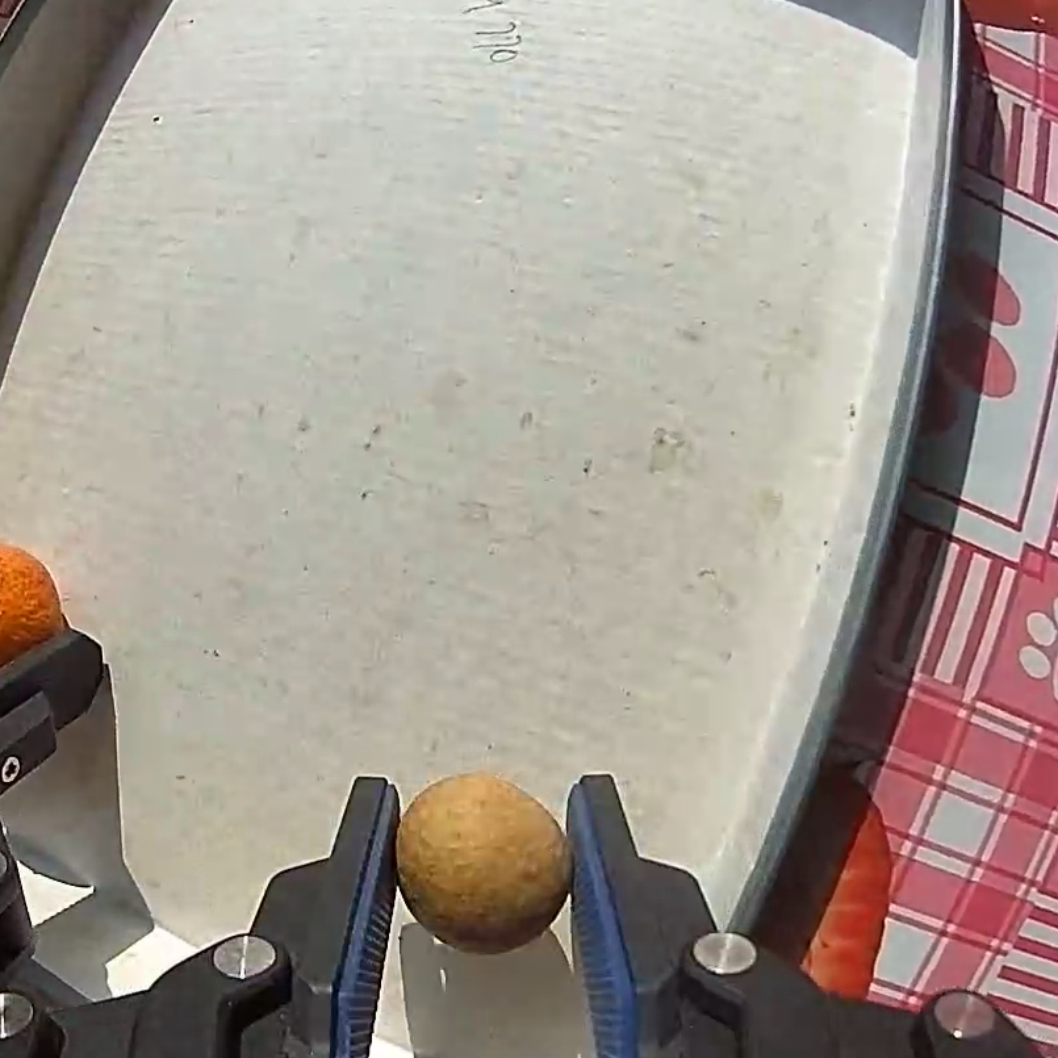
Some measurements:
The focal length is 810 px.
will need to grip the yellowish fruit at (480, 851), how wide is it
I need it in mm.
about 26 millimetres

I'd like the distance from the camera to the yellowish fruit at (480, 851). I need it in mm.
about 108 millimetres

